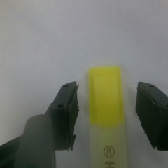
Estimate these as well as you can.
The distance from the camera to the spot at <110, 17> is 124 mm.
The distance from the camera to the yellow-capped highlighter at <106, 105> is 107 mm.
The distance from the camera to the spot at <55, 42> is 125 mm.
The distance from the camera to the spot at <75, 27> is 126 mm.
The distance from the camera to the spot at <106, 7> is 126 mm.
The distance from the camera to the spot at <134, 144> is 110 mm.
